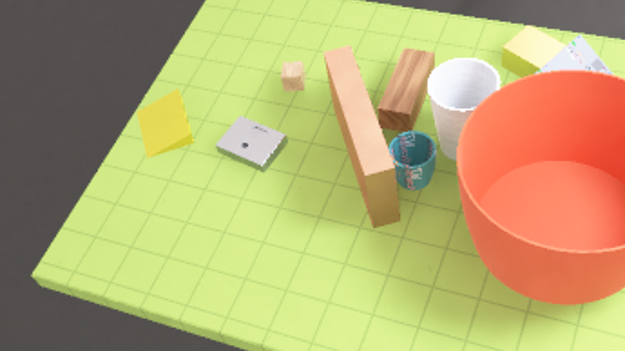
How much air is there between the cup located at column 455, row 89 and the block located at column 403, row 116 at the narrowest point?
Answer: 0.03 m
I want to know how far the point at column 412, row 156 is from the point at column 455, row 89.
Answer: 0.09 m
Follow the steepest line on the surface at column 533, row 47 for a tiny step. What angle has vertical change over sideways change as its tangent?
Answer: 0 deg
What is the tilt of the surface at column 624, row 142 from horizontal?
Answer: 81 deg
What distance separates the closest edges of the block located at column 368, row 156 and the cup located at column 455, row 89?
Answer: 0.06 m
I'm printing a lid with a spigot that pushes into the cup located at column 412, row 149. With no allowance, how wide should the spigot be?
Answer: 0.05 m
